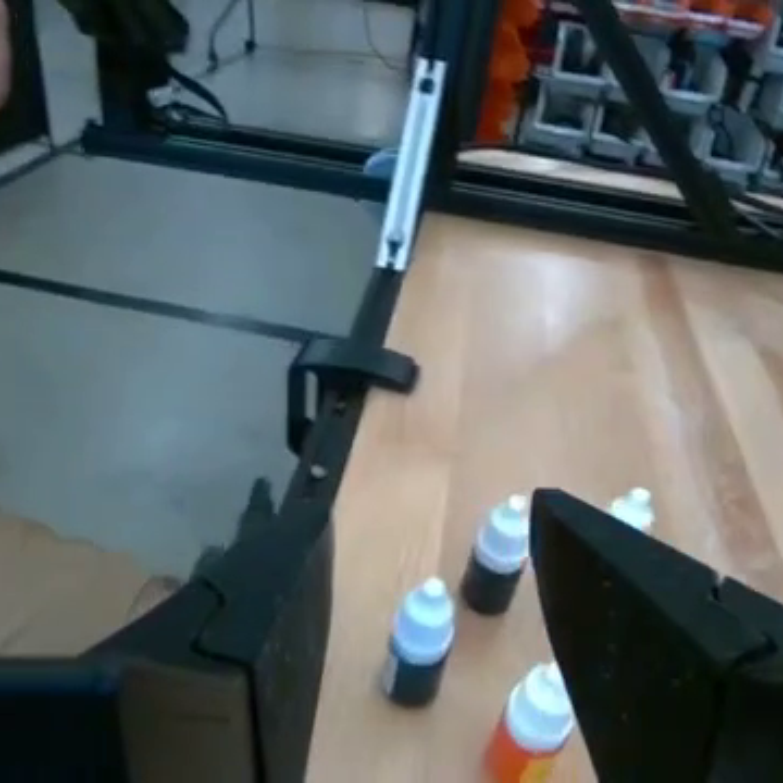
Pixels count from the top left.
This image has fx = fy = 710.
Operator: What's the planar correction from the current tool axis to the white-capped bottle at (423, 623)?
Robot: right: 0.5 cm / down: 7.5 cm
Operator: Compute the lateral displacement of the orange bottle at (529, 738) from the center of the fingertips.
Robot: right: 3.3 cm
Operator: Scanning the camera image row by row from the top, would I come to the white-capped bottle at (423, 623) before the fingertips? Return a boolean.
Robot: false
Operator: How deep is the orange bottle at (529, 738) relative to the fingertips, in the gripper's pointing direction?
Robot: 4.7 cm
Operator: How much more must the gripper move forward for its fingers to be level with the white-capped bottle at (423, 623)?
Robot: 6.8 cm
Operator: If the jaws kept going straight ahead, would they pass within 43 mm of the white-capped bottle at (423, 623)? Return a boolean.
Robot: false
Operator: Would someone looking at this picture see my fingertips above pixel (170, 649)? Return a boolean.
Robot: true
